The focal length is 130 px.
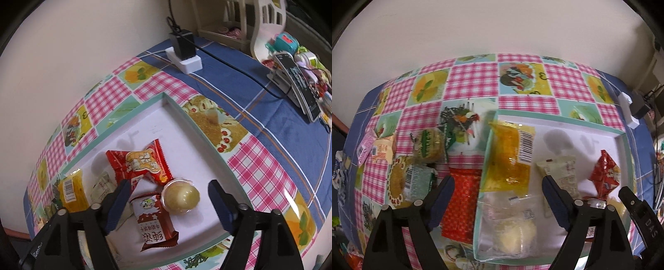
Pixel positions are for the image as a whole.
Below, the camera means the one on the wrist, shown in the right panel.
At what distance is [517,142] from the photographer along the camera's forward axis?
0.158 metres

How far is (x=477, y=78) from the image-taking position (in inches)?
10.81

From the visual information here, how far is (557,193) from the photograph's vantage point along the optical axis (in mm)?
79

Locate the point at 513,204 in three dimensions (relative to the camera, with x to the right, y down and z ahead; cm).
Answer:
(2.1, 7.9, 14.9)

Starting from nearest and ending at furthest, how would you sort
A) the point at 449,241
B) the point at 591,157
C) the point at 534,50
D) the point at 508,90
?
the point at 449,241
the point at 591,157
the point at 508,90
the point at 534,50

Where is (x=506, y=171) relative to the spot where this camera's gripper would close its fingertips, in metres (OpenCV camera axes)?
(0.011, -0.001, 0.019)

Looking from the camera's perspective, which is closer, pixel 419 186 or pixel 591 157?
pixel 419 186

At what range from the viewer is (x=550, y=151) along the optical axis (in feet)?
0.657

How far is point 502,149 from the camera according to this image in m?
0.163

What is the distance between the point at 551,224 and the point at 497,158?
0.133 metres

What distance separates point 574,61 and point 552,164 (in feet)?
1.218

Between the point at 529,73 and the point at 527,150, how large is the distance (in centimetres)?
21.9

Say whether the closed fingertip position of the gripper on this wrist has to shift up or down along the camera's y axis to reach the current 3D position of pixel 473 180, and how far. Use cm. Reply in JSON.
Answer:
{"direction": "down", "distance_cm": 2.1}

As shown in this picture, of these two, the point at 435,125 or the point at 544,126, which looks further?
the point at 435,125

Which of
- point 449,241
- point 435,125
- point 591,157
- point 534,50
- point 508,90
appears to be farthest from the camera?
point 534,50

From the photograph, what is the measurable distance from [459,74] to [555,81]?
0.241 meters

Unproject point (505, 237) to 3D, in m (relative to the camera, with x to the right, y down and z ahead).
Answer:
(0.009, 0.114, 0.122)

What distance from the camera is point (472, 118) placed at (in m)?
0.237

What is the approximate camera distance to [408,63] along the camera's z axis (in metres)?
0.302

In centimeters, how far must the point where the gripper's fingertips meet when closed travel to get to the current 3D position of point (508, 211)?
5.4

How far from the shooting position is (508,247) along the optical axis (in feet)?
0.381

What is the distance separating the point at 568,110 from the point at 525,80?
0.389 feet

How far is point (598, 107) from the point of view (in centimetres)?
23.8

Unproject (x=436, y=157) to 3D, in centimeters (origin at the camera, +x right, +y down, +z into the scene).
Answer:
(-8.7, 2.1, 16.9)

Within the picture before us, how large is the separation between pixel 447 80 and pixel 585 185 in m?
0.377

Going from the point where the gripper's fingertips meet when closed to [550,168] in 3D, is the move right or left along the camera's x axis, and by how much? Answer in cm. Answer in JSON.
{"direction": "right", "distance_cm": 7.8}

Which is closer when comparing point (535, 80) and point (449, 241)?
point (449, 241)
